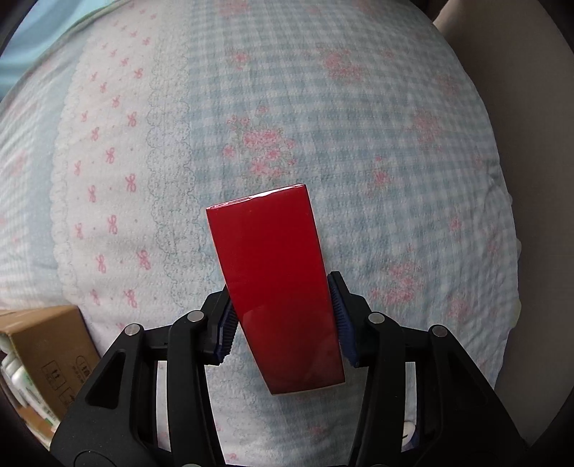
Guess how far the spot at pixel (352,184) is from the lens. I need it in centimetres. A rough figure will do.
16
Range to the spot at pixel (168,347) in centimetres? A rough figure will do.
5
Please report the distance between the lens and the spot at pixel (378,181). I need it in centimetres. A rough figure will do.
17
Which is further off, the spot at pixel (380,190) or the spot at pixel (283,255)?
spot at pixel (380,190)
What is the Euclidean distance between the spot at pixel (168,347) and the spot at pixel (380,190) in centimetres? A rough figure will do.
17
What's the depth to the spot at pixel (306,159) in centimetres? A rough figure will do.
16
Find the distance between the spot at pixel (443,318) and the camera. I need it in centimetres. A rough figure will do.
17
